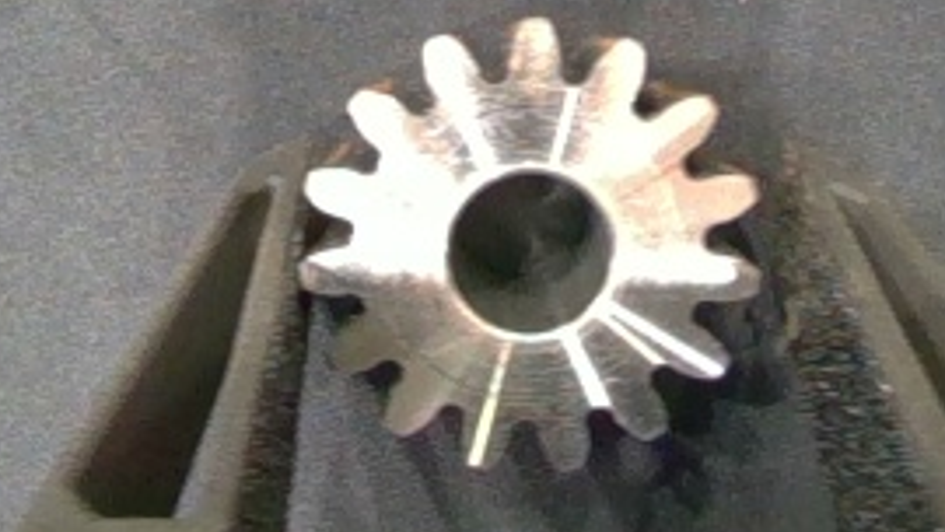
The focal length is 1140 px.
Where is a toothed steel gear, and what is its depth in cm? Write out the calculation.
Pixel: (530, 267)
Endpoints: (524, 420), (540, 17)
Size in the image = sqrt((540 - 524)^2 + (420 - 17)^2) = 403 px
Physical size ≈ 3.8 cm
Depth = focal length * physical size / size in the image = 1140 * 3.8 / 403 = 10.7 cm
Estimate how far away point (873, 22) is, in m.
0.123
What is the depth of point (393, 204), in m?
0.105
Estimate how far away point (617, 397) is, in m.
0.108
